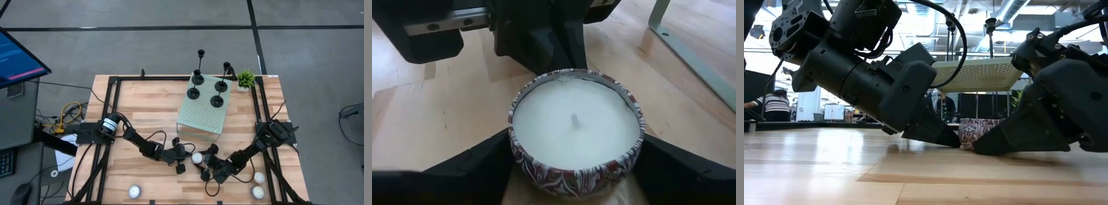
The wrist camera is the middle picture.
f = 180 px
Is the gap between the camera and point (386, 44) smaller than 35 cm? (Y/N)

Y

